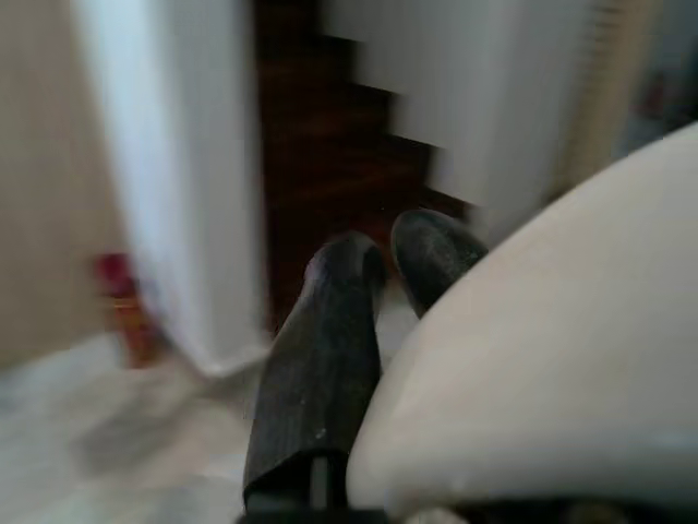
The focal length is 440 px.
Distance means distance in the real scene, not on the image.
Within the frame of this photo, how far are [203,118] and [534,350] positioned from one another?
841 millimetres

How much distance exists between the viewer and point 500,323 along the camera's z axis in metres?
0.075

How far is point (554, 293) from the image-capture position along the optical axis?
0.231 ft

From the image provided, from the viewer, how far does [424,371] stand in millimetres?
82

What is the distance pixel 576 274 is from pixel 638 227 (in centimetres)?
1.1

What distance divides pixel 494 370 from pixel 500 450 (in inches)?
0.46

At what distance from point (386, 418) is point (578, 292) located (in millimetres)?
39

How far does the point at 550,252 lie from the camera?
0.246 feet

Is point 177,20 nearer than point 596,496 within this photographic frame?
No

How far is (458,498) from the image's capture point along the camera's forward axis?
2.73 inches

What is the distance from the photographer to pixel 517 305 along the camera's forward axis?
75 millimetres

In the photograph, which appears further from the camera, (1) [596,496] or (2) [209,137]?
(2) [209,137]

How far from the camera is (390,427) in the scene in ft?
0.258

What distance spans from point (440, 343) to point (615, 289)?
31 millimetres

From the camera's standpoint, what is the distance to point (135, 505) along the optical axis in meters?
0.830

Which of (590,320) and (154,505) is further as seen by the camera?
(154,505)

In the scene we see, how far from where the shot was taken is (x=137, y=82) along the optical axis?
90.4 centimetres

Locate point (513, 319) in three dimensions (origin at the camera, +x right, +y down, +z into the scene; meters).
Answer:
(0.027, 0.010, 0.074)

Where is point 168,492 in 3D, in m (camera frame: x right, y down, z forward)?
(-0.349, 0.454, 0.853)

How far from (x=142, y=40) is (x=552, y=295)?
3.204ft

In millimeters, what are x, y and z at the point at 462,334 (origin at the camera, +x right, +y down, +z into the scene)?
(20, 14, 79)
